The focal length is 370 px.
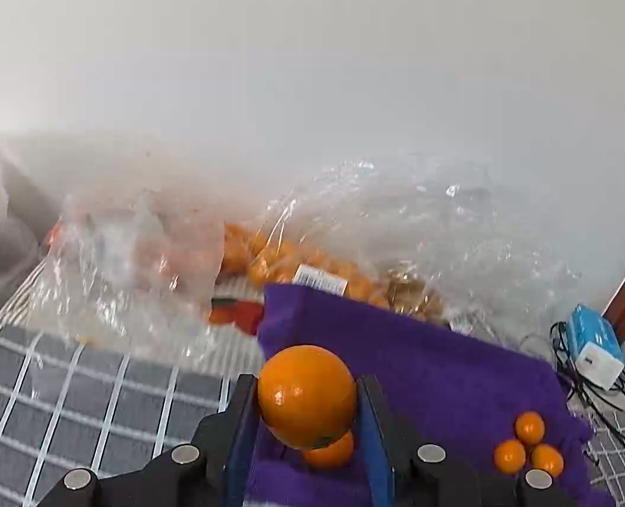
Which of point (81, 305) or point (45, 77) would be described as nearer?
point (81, 305)

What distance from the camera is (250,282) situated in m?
0.408

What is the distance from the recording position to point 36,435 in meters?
0.179

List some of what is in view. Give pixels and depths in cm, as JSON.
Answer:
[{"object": "grey checked blanket", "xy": [35, 415], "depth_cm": 19.0}, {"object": "barcode sticker", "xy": [322, 277], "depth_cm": 39.1}]

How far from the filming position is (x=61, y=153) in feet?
1.345

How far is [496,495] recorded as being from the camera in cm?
5.7

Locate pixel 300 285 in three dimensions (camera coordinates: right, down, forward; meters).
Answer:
(-0.011, 0.032, 0.362)

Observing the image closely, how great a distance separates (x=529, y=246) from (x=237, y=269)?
37.5 cm

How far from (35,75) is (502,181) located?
0.667m

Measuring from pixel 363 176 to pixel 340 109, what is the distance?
3.71 inches

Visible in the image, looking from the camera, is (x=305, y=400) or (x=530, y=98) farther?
(x=530, y=98)

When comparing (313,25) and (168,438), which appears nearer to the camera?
(168,438)

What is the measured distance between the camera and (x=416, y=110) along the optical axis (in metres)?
0.409

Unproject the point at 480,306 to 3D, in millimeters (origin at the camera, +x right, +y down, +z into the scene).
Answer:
(206, 61, 408)

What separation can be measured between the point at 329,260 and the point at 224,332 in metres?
0.148

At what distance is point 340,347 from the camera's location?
0.345 metres

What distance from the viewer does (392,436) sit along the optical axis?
0.077 metres

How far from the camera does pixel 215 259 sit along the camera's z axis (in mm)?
340
